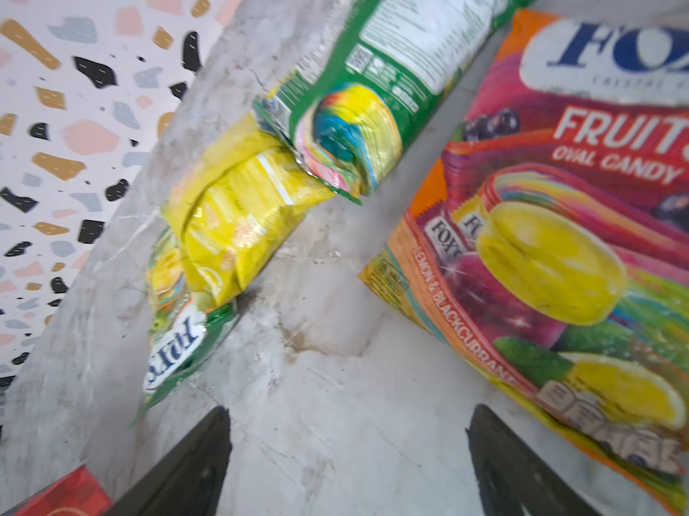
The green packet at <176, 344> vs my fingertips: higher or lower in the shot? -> higher
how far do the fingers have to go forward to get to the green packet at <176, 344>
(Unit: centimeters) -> 11.5 cm
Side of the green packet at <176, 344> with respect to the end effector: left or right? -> left
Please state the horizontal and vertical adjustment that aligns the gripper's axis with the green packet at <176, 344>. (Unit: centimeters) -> 14.2 cm left; 7.5 cm down
